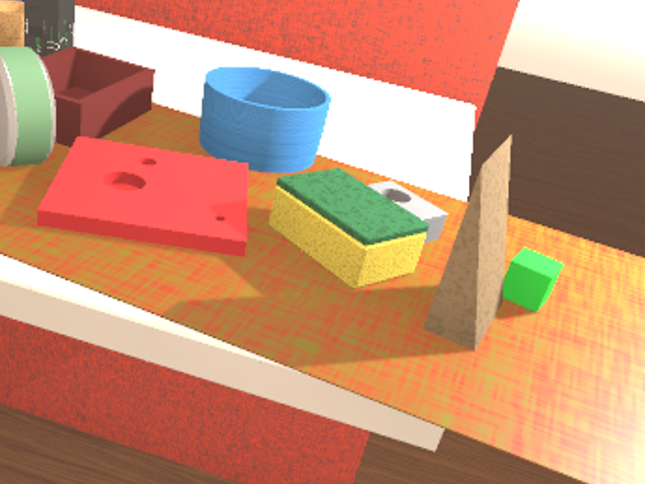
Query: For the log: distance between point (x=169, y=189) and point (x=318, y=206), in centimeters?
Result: 11.7 cm
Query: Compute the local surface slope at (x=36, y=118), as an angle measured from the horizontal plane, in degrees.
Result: 80°
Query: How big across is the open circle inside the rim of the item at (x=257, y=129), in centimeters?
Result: 10.4 cm
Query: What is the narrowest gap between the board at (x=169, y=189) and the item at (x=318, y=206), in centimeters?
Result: 1.7 cm
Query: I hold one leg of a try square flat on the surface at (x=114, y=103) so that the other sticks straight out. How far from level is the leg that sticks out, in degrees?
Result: 0°
